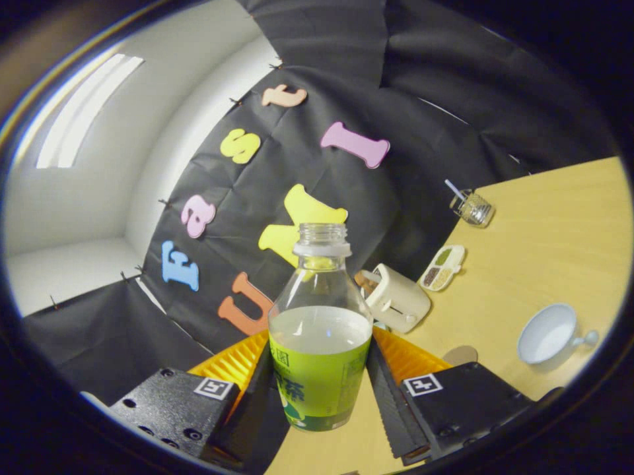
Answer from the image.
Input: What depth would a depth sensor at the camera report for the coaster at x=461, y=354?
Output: 271 mm.
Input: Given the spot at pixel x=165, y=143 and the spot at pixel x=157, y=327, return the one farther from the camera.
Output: The spot at pixel x=165, y=143.
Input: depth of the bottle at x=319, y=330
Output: 94 mm.
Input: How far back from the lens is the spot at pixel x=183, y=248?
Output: 1039 mm.
